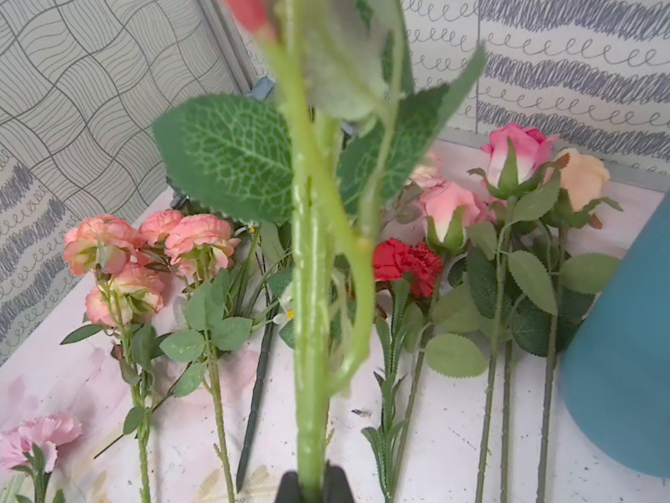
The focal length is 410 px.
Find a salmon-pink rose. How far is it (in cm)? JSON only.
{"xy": [101, 243], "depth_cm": 41.3}
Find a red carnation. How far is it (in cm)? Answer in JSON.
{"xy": [398, 259], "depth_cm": 33.0}
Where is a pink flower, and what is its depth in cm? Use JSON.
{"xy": [49, 431], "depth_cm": 37.6}
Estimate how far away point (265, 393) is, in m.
0.373
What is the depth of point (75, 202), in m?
0.558
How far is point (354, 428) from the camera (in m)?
0.332
